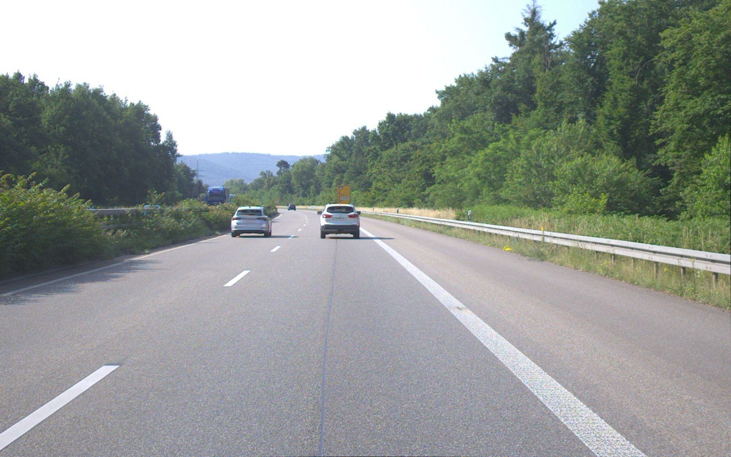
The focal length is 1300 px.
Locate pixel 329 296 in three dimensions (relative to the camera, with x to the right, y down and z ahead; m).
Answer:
(-0.55, 1.18, 21.53)

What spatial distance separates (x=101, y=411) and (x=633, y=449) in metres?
3.88

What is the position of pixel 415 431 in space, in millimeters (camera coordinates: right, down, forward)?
(354, 1401, 8868)

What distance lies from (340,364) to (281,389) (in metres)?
1.79

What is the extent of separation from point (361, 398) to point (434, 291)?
41.1 feet

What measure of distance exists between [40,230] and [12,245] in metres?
1.81

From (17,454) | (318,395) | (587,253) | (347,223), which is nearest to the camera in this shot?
(17,454)

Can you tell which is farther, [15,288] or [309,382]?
[15,288]

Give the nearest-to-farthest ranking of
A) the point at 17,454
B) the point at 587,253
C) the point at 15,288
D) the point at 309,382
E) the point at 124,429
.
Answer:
the point at 17,454
the point at 124,429
the point at 309,382
the point at 15,288
the point at 587,253

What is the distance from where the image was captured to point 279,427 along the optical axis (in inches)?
356

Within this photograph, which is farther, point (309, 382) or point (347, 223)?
point (347, 223)

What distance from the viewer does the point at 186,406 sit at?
9874 mm

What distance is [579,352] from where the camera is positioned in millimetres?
13595

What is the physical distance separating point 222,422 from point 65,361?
3941 mm

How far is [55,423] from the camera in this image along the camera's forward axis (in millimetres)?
9111

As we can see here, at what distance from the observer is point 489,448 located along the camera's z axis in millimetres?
8177

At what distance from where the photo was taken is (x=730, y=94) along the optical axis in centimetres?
6730

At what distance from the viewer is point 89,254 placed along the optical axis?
3159cm

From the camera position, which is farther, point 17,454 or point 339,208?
point 339,208

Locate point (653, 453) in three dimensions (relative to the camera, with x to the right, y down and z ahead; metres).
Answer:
(1.81, 1.42, 8.12)

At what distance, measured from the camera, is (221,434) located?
8.68 metres

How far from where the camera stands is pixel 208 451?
26.5 feet

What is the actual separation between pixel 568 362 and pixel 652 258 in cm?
1387
